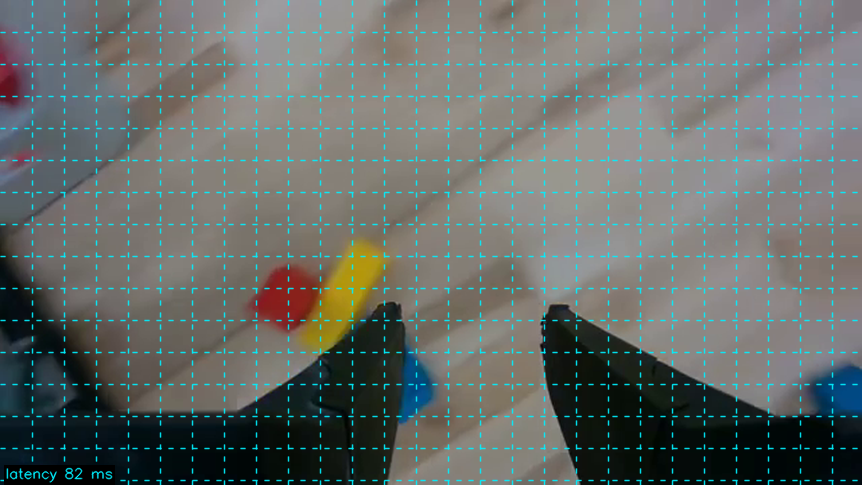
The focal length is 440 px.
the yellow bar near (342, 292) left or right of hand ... left
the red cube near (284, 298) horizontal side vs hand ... left
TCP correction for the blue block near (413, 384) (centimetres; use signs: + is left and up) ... (2, -12)
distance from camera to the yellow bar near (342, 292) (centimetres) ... 27
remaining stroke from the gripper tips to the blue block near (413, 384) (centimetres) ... 13
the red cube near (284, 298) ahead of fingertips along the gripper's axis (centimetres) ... 14
